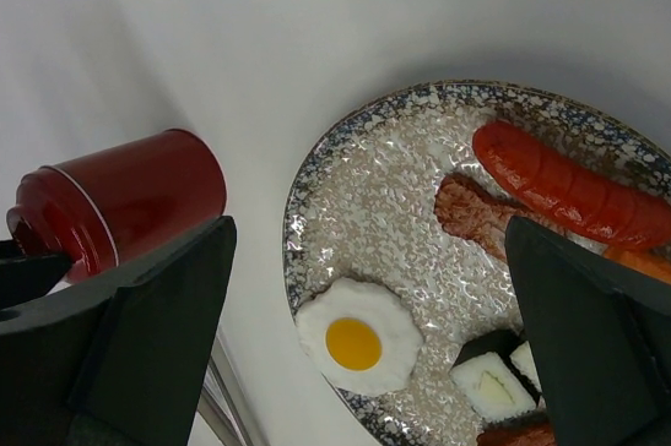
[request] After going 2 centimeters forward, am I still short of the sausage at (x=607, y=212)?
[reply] Yes.
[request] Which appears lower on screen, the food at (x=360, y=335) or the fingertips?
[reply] The food at (x=360, y=335) is lower in the 2D image.
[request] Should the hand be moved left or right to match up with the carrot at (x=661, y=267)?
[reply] Right, that's it.
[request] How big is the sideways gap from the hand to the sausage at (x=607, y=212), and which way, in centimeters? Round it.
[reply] 10 centimeters to the right to line up with the sausage at (x=607, y=212).
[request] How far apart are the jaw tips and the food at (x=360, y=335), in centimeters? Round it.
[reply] Looks like 19 centimeters.
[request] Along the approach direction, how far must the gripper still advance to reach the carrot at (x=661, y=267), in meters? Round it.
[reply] The carrot at (x=661, y=267) is 0.02 meters ahead.
